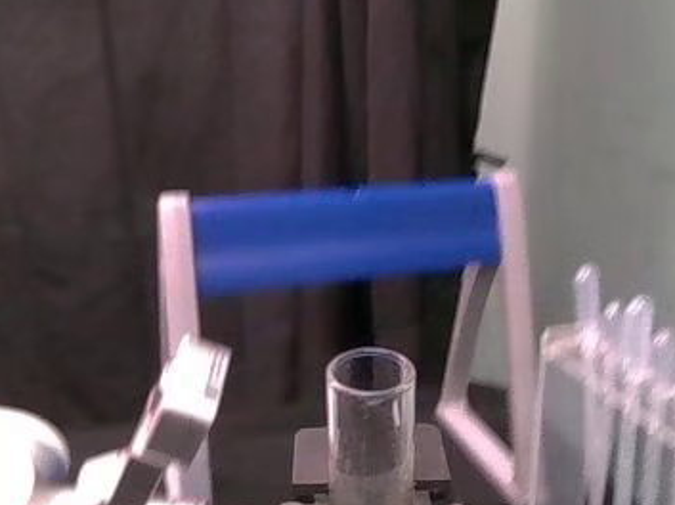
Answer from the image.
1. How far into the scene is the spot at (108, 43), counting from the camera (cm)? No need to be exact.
The depth is 112 cm.
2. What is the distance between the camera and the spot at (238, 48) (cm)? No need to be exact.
The spot at (238, 48) sits about 105 cm away.
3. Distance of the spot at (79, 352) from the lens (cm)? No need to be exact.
The depth is 123 cm.
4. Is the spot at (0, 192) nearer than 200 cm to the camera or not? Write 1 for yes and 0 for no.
1
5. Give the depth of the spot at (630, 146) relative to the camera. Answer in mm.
Approximately 910 mm.
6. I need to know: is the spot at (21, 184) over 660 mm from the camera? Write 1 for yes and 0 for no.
1
